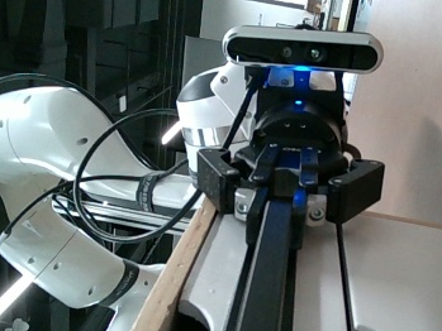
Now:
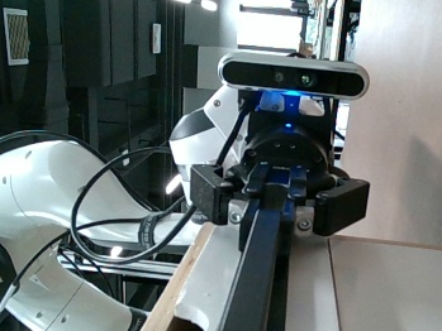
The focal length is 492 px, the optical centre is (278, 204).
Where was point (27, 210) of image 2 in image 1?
[22, 156]
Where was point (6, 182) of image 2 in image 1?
[3, 126]
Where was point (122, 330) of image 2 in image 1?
[114, 281]
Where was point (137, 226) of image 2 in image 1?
[136, 184]
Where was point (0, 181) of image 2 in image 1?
out of view
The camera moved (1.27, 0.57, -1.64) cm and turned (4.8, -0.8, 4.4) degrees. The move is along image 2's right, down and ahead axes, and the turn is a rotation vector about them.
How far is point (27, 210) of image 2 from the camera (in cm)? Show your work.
Same point in image 1: (22, 156)
Lens distortion: small
Corrected for the turn = (22, 156) rotated by (-4.8, 0.8, -4.4) degrees = (30, 217)
Parallax in y = 217 - 210 = 7 px, too small to triangulate
Depth by eye ≈ 63.5 cm
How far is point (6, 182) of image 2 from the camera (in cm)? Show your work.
Same point in image 1: (3, 126)
Lens distortion: small
Corrected for the turn = (3, 126) rotated by (-4.8, 0.8, -4.4) degrees = (11, 189)
Parallax in y = 189 - 182 = 7 px, too small to triangulate
Depth by eye ≈ 62.9 cm
